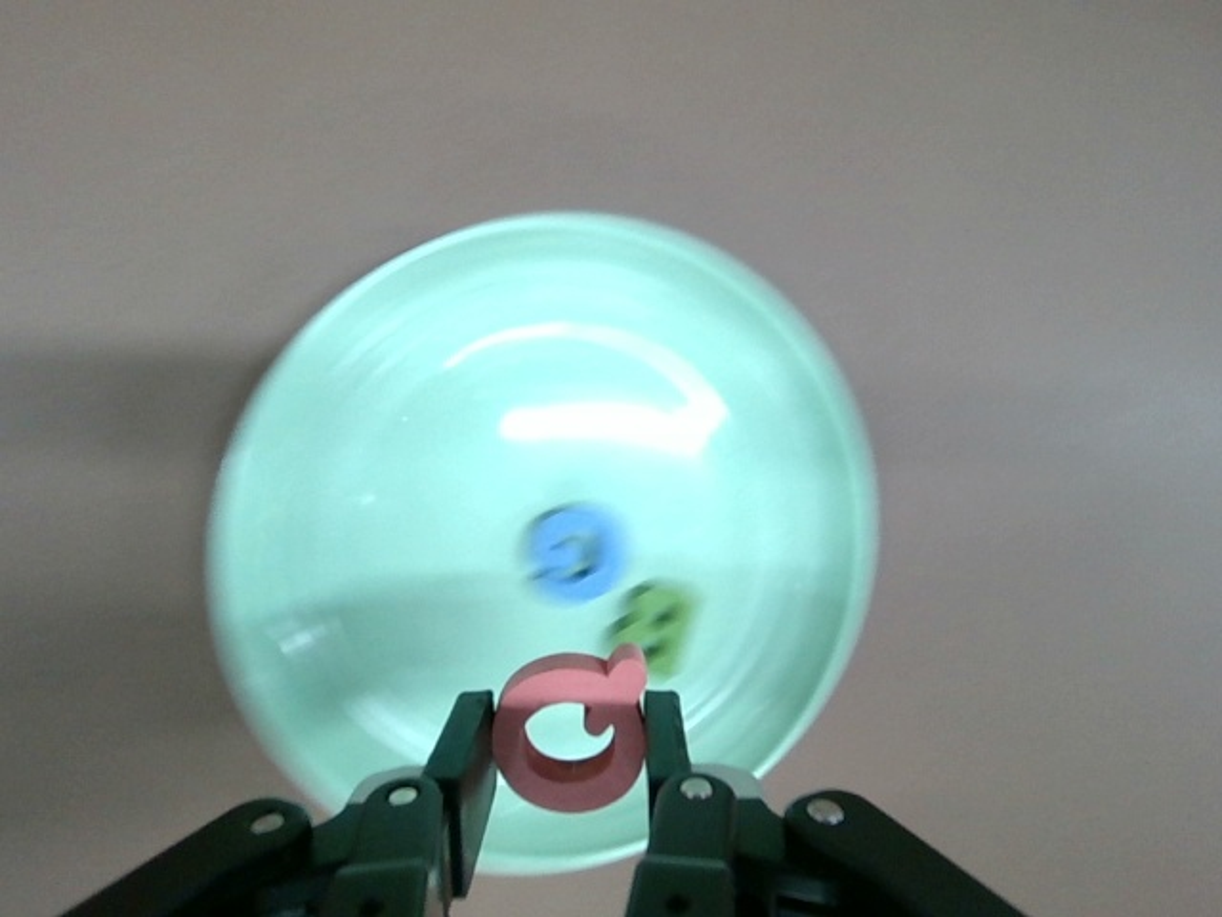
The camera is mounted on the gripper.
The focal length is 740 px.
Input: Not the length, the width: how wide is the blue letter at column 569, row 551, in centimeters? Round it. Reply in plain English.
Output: The real width of the blue letter at column 569, row 551 is roughly 3 cm.
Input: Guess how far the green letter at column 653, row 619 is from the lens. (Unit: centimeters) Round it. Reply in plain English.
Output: Relative to the camera, the green letter at column 653, row 619 sits at a depth of 24 cm.
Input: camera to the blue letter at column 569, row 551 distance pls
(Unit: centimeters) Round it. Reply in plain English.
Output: The blue letter at column 569, row 551 lies at roughly 24 cm from the camera.
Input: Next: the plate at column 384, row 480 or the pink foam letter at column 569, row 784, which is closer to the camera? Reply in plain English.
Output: Of the plate at column 384, row 480 and the pink foam letter at column 569, row 784, the camera is closer to the pink foam letter.
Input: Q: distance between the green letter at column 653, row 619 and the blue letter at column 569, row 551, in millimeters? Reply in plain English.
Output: distance from the green letter at column 653, row 619 to the blue letter at column 569, row 551 is roughly 37 mm
